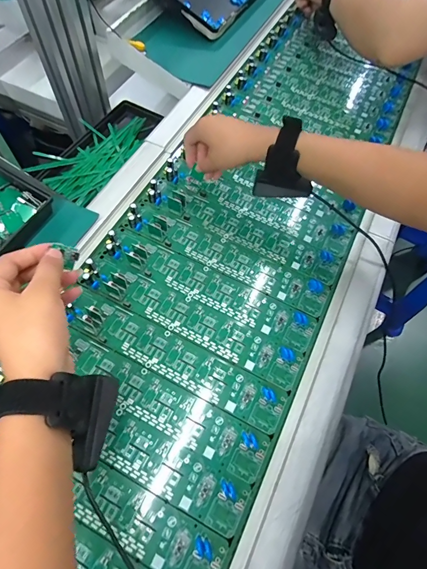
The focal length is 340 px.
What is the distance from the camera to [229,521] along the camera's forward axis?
1.022 ft

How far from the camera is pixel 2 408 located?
20.4cm

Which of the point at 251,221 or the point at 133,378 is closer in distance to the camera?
the point at 133,378

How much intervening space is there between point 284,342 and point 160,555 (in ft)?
0.78

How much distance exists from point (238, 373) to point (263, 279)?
12.7 cm

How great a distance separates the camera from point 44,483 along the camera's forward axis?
0.19 meters

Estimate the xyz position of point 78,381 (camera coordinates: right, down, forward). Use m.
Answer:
(-0.095, 0.068, 0.234)

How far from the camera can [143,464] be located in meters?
0.33

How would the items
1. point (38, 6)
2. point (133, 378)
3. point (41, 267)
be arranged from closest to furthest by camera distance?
1. point (41, 267)
2. point (133, 378)
3. point (38, 6)

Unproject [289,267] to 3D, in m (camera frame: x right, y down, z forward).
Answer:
(0.100, -0.023, 0.444)

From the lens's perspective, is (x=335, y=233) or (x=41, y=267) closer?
(x=41, y=267)

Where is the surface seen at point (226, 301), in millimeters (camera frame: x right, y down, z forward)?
(16, 21, 414)

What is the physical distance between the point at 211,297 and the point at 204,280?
2.5cm

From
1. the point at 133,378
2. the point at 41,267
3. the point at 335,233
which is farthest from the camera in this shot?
the point at 335,233

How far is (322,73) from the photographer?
0.67m

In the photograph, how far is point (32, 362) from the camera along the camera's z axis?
0.720 feet

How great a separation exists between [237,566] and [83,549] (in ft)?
0.45

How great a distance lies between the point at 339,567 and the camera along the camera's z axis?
0.38 m

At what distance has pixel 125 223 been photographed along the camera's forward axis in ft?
1.51

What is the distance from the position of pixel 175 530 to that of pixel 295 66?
78.0 cm

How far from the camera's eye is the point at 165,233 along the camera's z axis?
1.492 feet

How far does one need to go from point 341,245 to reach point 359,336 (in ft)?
0.44

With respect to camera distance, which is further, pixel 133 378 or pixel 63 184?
pixel 63 184
